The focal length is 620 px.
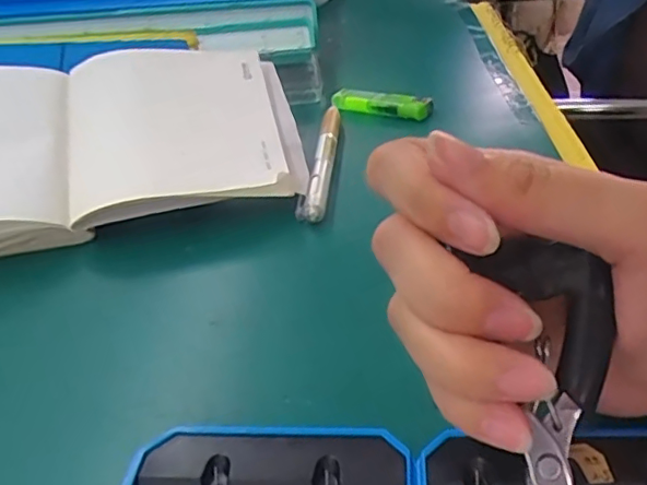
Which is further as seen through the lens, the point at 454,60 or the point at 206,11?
the point at 454,60

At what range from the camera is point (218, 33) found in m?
0.52

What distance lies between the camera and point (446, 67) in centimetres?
88.0

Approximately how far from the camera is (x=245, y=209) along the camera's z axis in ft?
1.08

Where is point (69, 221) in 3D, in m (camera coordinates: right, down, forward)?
(-0.126, -0.011, 0.314)

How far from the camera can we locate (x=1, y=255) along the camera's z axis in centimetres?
32.1

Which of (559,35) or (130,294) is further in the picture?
(559,35)

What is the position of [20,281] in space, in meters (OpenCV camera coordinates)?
(-0.153, 0.020, 0.321)

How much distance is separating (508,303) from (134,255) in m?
0.23

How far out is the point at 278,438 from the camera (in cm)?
20.0

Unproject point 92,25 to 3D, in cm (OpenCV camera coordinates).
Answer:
(-20.3, -19.1, 55.4)

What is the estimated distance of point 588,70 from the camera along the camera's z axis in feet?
3.23

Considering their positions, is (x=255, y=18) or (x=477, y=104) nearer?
(x=255, y=18)

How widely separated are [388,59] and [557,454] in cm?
68.0

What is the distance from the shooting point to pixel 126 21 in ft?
1.80

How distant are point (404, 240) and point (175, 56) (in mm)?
285

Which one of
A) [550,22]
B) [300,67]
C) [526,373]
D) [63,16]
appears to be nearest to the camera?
[526,373]

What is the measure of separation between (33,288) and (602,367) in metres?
0.27

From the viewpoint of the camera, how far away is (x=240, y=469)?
19.4 centimetres

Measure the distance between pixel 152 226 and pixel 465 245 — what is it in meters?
0.22

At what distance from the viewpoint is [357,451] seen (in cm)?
19.4

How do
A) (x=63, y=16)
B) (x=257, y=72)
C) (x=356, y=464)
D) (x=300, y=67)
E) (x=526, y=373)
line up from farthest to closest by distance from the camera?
1. (x=63, y=16)
2. (x=300, y=67)
3. (x=257, y=72)
4. (x=356, y=464)
5. (x=526, y=373)
